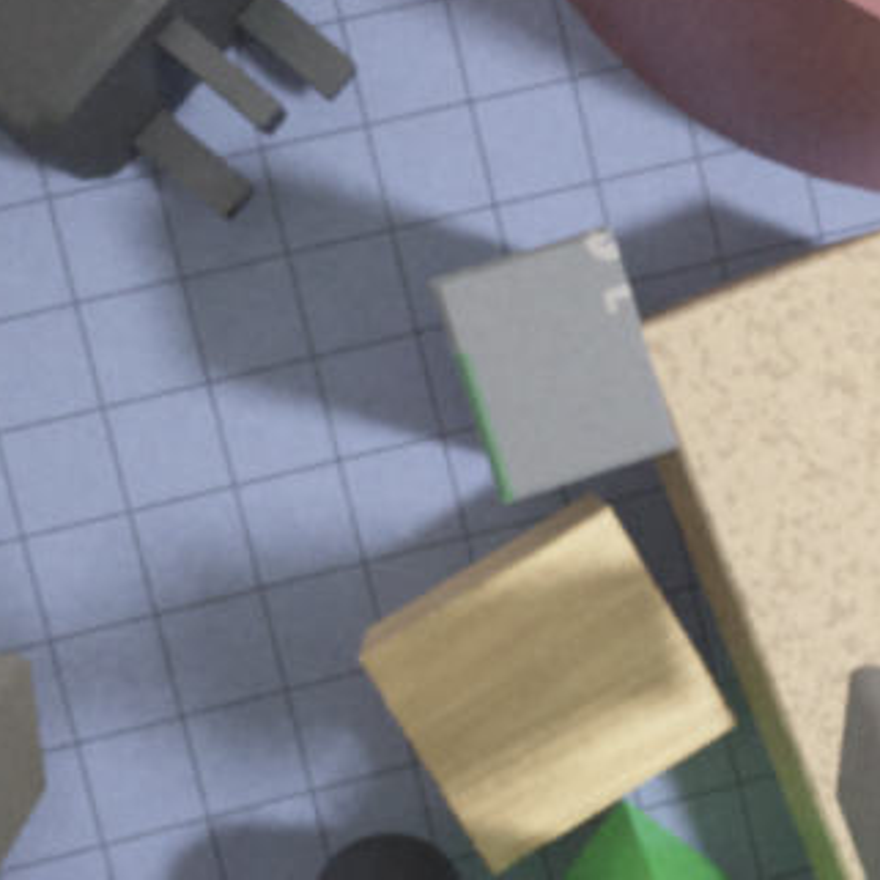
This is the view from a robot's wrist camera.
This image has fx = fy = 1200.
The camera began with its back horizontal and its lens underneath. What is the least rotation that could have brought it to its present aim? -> 4 degrees
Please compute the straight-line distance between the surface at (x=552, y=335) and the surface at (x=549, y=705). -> 6.3 centimeters
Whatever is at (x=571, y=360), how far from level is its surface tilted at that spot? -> 0 degrees
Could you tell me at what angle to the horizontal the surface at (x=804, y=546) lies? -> 0 degrees
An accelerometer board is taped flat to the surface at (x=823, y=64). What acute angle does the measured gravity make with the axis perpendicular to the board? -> 90 degrees
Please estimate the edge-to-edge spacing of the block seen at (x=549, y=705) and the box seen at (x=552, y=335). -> 1.0 centimeters
